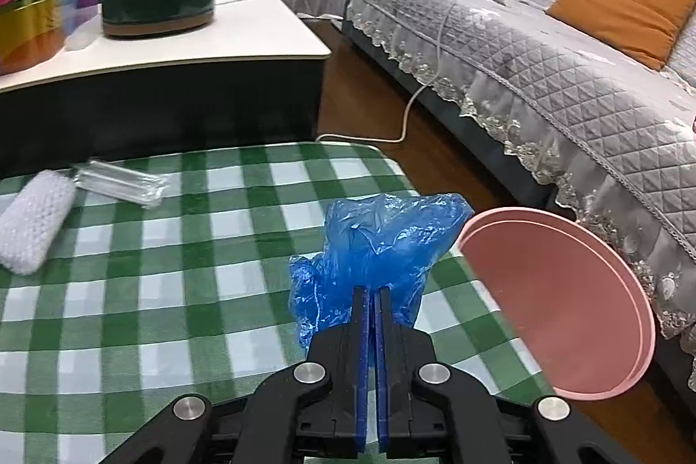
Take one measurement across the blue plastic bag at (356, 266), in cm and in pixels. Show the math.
Actual span ≈ 5.9 cm
Opposite edges: (291, 281), (450, 246)
Span in the image = √((450 − 291)² + (281 − 246)²) = 163 px
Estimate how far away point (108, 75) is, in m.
0.27
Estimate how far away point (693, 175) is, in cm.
44.4
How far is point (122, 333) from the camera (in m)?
0.20
